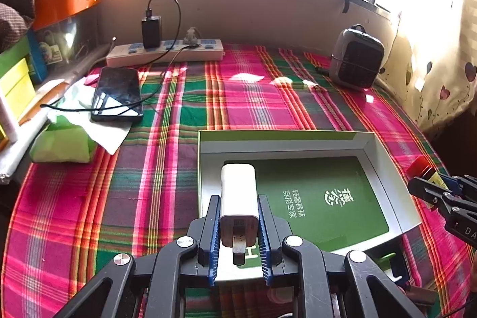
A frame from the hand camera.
<question>If they were exactly equal in size, which would fill more of the frame: the white charger plug or the phone?
[A] the phone [B] the white charger plug</question>
<answer>B</answer>
<question>Judging sizes from this photo as if everything were the same distance away, would you underestimate or overestimate the size of the phone relative to the white charger plug?
[A] underestimate [B] overestimate</question>
<answer>A</answer>
<question>If this photo were rotated 180 degrees, which would then sit nearer the top edge, the phone or the white charger plug?
[A] the white charger plug [B] the phone</question>
<answer>A</answer>
<question>Suppose the white charger plug got nudged directly away from the phone. Would it move to the right or left in the image?
[A] right [B] left</question>
<answer>A</answer>
<question>If something were placed exactly halfway between the white charger plug and the phone, would it appear to the right of the white charger plug?
[A] no [B] yes</question>
<answer>A</answer>
<question>A caption banner slides in from one edge of the photo. From which edge, top or bottom, must it come to cover the white charger plug before the phone?
[A] bottom [B] top</question>
<answer>A</answer>
